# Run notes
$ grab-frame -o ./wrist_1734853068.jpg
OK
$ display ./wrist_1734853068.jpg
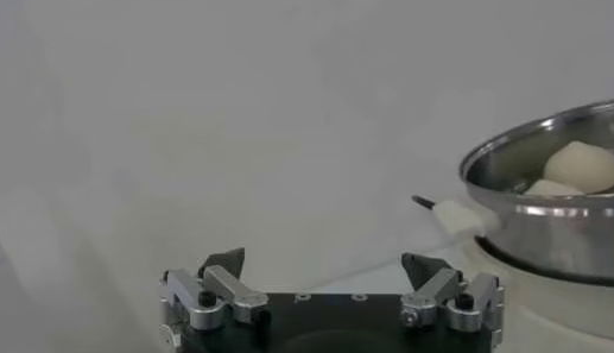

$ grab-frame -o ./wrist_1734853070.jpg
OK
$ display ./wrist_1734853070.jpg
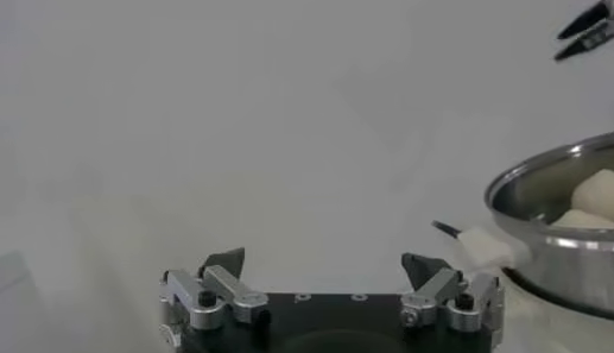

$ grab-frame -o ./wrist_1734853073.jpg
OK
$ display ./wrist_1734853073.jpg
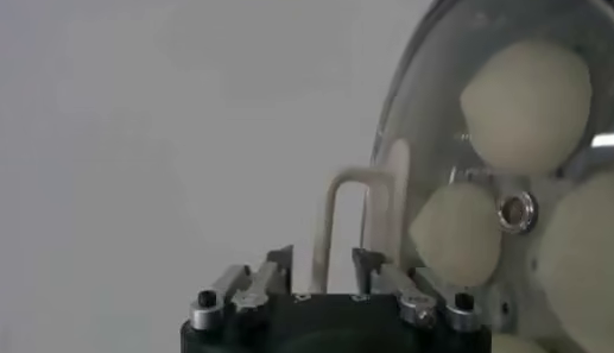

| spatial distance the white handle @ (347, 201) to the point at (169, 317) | 27.1 cm |
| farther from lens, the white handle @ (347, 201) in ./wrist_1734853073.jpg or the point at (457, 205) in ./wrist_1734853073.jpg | the white handle @ (347, 201) in ./wrist_1734853073.jpg |
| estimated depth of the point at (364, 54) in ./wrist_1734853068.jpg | 64.1 cm |
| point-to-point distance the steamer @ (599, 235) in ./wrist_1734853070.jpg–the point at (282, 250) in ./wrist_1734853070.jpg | 50.7 cm |
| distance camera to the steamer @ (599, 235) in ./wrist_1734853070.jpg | 29.9 cm |
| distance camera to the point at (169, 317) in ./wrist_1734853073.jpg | 49.2 cm |
